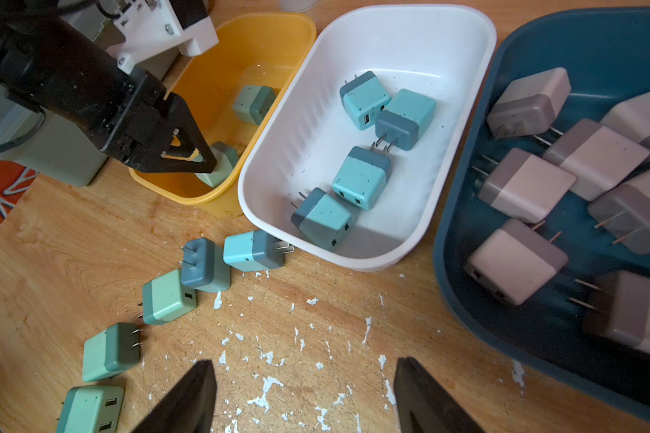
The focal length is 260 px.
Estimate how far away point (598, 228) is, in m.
0.19
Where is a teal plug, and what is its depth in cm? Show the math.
Position in the image: (92, 403)
Opposite edges: (62, 408), (117, 420)
Apparent size = √((117 - 62)² + (420 - 408)²) = 56 px
Physical size ≈ 5.1 cm
Distance from the camera = focal length · physical size / apparent size = 260 · 5.1 / 56 = 23.7 cm
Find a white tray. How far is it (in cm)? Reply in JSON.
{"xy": [426, 47], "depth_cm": 27.0}
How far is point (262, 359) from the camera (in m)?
0.23
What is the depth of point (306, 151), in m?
0.30
